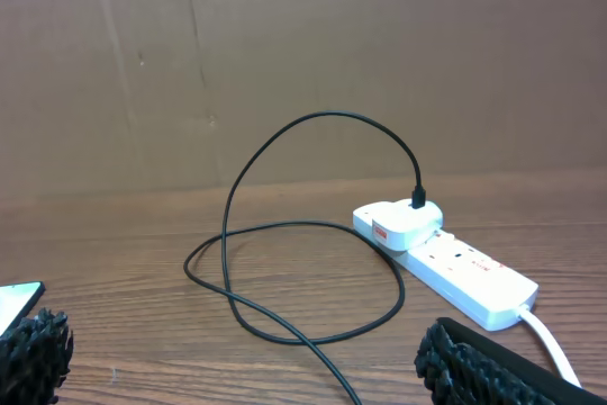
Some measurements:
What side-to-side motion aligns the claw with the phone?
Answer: Left 285 millimetres.
